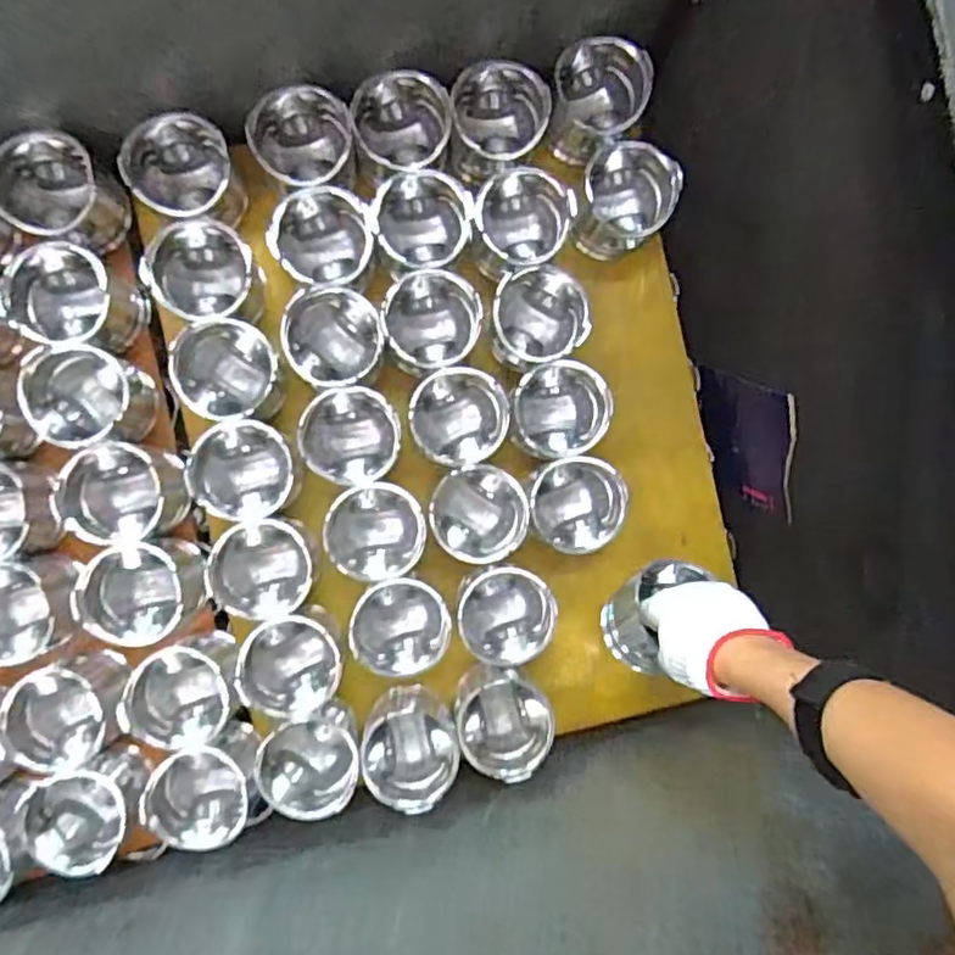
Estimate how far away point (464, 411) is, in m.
0.654
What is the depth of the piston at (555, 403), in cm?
70.0
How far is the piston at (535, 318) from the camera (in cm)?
69.5
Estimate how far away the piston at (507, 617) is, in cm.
69.4
